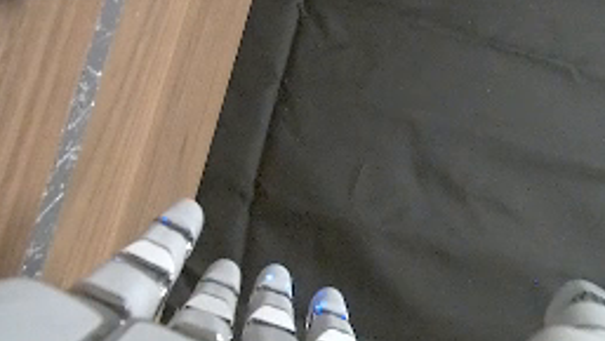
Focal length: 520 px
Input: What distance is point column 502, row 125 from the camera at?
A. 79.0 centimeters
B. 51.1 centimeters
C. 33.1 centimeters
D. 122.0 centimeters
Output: B
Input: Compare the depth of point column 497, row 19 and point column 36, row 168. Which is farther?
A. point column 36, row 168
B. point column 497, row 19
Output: B
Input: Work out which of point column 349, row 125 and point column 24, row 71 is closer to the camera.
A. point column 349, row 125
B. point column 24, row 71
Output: B
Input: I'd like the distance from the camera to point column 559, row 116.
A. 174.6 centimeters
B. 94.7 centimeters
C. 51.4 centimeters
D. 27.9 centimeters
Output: C
